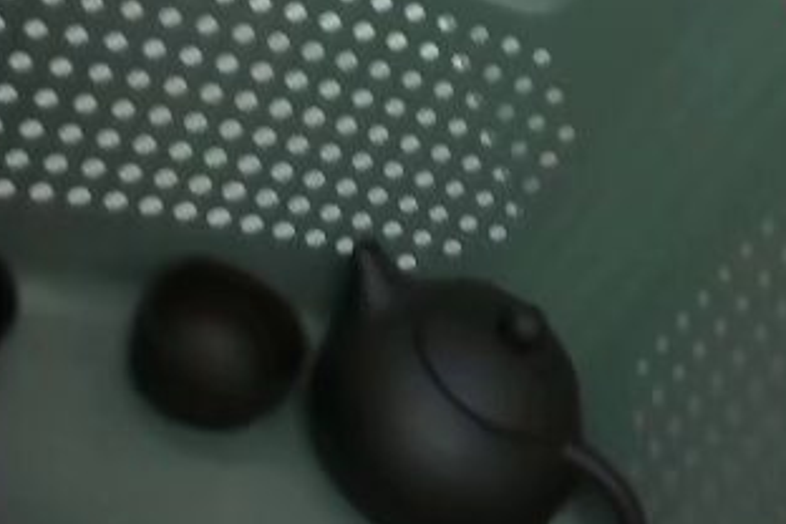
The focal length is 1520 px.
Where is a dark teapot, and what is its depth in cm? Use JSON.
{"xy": [462, 427], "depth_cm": 40.6}
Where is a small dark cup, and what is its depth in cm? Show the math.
Location: (212, 346)
Opposite edges: (137, 309), (292, 386)
Apparent size = √((292 − 137)² + (386 − 309)²) = 173 px
Physical size ≈ 4.7 cm
Depth = focal length × physical size / apparent size = 1520 × 4.7 / 173 = 41.3 cm
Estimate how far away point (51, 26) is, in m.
0.374
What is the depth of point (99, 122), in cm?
39.9
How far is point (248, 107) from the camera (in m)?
0.406
